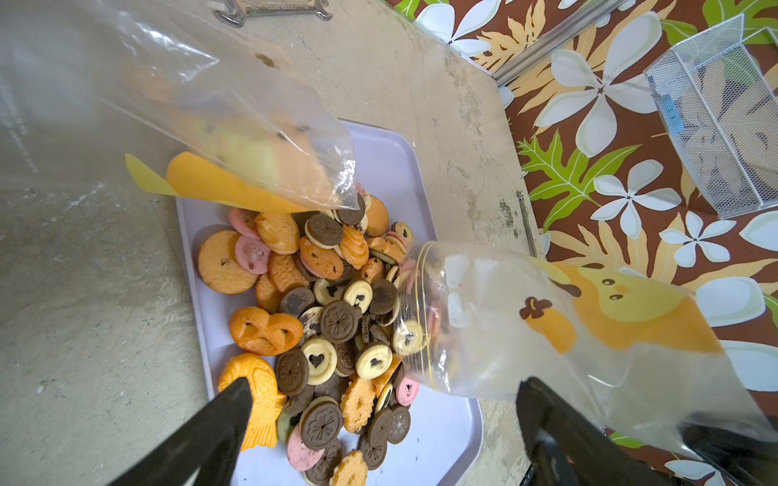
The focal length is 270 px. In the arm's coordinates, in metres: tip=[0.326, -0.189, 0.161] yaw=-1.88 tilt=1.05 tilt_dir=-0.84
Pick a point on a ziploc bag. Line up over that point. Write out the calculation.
Ziploc bag: pixel (122, 76)
Spot straight below the gripper: (263, 375)
Offset right in the picture ≈ -0.098 m
Offset up in the picture ≈ 0.108 m
Picture right, in the arm's axes = (cos(yaw), sin(yaw)) = (cos(-1.88), sin(-1.88)) = (-0.304, -0.953)
Picture up, in the arm's axes = (-sin(yaw), cos(yaw)) = (0.953, -0.304)
Move = offset right × picture right + offset up × picture up = -0.098 × (-0.304, -0.953) + 0.108 × (0.953, -0.304) = (0.133, 0.061) m
Goal = tip + move = (0.326, -0.189) + (0.133, 0.061) = (0.459, -0.128) m
Length of the move = √(0.133² + 0.061²) = 0.146 m
Lined up already (within 0.02 m)? 0.146 ≥ 0.02, so no
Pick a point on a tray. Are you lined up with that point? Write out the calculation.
Tray: pixel (436, 454)
Spot straight below the gripper: (263, 375)
Offset right in the picture ≈ 0.199 m
Offset up in the picture ≈ -0.082 m
Picture right, in the arm's axes = (cos(yaw), sin(yaw)) = (cos(-1.88), sin(-1.88)) = (-0.304, -0.953)
Picture up, in the arm's axes = (-sin(yaw), cos(yaw)) = (0.953, -0.304)
Move = offset right × picture right + offset up × picture up = 0.199 × (-0.304, -0.953) + (-0.082) × (0.953, -0.304) = (-0.139, -0.165) m
Goal = tip + move = (0.326, -0.189) + (-0.139, -0.165) = (0.187, -0.354) m
Length of the move = √((-0.139)² + (-0.165)²) = 0.216 m
Lined up (within 0.02 m)? 0.216 ≥ 0.02, so no
